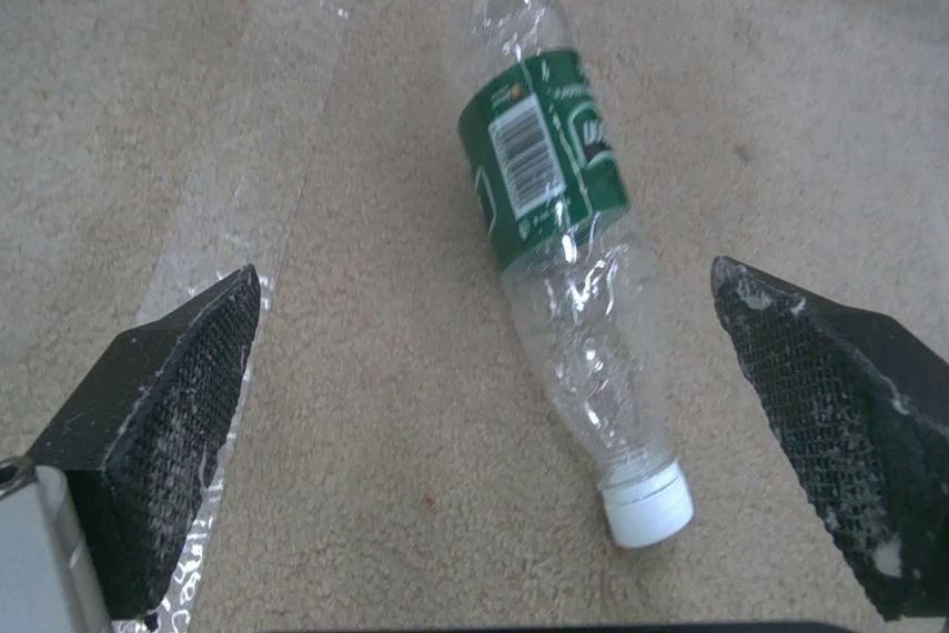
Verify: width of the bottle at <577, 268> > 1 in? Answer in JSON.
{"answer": true}
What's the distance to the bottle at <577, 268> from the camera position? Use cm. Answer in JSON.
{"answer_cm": 20.8}
